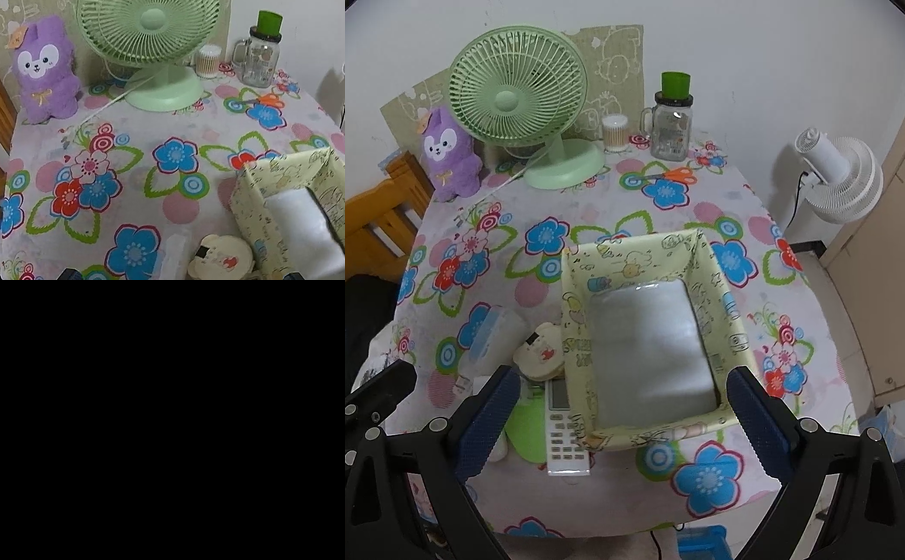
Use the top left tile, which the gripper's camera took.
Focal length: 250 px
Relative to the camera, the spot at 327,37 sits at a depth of 68.0 cm.
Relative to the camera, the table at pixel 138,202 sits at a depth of 35.9 cm.
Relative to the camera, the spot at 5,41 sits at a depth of 43.2 cm.
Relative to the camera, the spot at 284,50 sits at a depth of 69.2 cm.
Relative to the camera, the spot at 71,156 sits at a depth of 42.8 cm.
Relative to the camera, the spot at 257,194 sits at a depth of 25.5 cm.
